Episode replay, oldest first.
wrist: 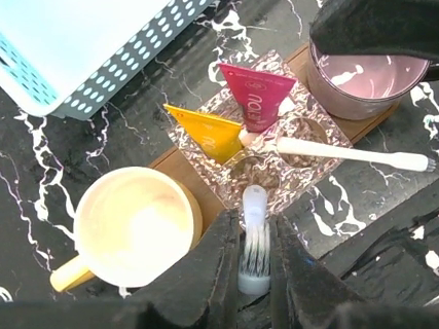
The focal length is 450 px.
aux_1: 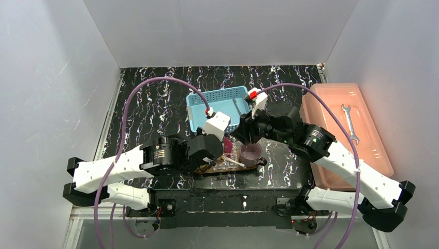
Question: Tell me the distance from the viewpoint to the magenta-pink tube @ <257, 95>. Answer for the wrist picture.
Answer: About 290 mm

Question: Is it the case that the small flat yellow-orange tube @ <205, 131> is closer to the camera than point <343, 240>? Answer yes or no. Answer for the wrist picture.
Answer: Yes

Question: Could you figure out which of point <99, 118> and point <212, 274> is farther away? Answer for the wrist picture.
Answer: Point <99, 118>

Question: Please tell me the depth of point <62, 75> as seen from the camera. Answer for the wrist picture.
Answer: About 455 mm

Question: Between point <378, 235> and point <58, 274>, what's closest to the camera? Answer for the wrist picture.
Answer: Point <58, 274>

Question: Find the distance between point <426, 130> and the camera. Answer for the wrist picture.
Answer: About 413 mm

